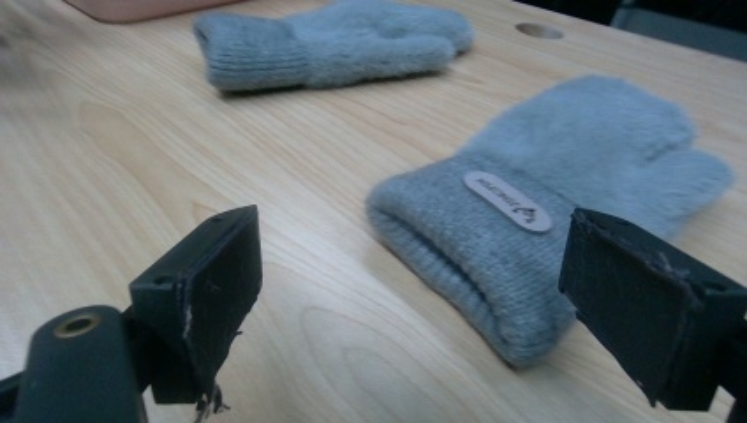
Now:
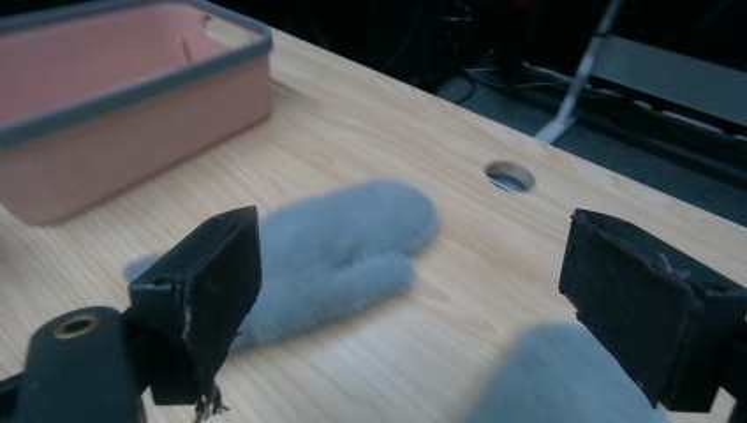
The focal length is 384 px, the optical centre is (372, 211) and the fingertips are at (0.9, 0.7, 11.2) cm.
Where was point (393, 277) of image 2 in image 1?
[434, 48]
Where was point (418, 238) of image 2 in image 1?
[455, 35]
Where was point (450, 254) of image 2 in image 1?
[484, 63]
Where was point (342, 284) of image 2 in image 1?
[389, 45]
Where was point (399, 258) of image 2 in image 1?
[439, 38]
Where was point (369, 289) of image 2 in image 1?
[413, 53]
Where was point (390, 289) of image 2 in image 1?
[429, 65]
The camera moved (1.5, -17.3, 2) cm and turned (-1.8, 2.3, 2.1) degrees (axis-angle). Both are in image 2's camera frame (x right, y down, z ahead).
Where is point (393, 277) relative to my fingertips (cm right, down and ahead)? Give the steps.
In image 1: (434, 48)
Lens distortion: small
With the camera's turn undone = (434, 48) rotated by (1.8, -2.3, -2.1) degrees = (413, 33)
Parallax in y = 33 - 277 = -244 px
Pixels from centre = 33 - 211 = -178 px
Depth = (focal length × move down - pixels from centre × move ahead) / parallax = (384 × (-17.3) - (-178) × 2) / (-244) = (-6643.2 - (-356)) / (-244) = -6287.2 / (-244) = 25.8 cm
Right of the camera = (x - centre x) × depth / focal length = (393 - 372) × 25.8 / 384 = 1.4 cm
Down from the camera = (y - centre y) × depth / focal length = (277 - 211) × 25.8 / 384 = 4.4 cm
From the fingertips = (right, down, depth) - fingertips = (1.4, 4.4, 25.8) - (0.9, 0.7, 11.2) = (0.5, 3.7, 14.6) cm
Between the fingers? no
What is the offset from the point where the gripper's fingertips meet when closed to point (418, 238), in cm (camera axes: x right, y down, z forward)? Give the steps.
In image 1: (455, 35)
Lens distortion: small
With the camera's turn undone = (455, 35) rotated by (1.8, -2.3, -2.1) degrees = (433, 19)
Parallax in y = 19 - 238 = -219 px
Pixels from centre = 19 - 211 = -192 px
Depth = (focal length × move down - pixels from centre × move ahead) / parallax = (384 × (-17.3) - (-192) × 2) / (-219) = (-6643.2 - (-384)) / (-219) = -6259.2 / (-219) = 28.6 cm
Right of the camera = (x - centre x) × depth / focal length = (418 - 372) × 28.6 / 384 = 3.4 cm
Down from the camera = (y - centre y) × depth / focal length = (238 - 211) × 28.6 / 384 = 2.0 cm
From the fingertips = (right, down, depth) - fingertips = (3.4, 2.0, 28.6) - (0.9, 0.7, 11.2) = (2.5, 1.3, 17.4) cm
Between the fingers? no
